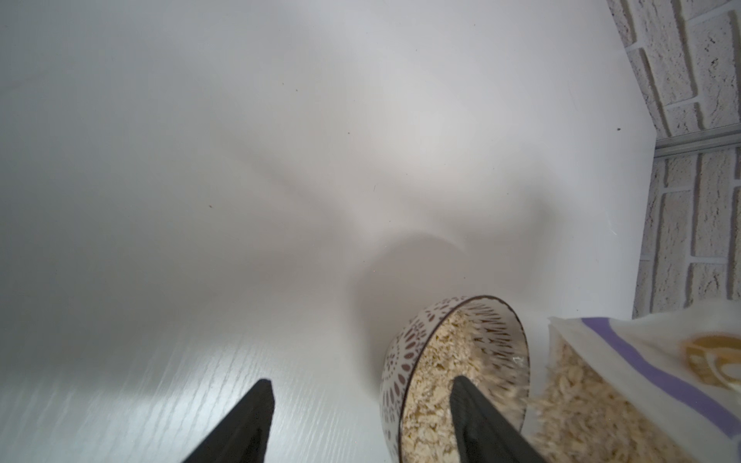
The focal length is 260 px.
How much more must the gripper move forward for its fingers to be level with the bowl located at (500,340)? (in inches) approx. 2.5 inches
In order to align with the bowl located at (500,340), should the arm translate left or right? right
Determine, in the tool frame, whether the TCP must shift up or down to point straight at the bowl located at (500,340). down
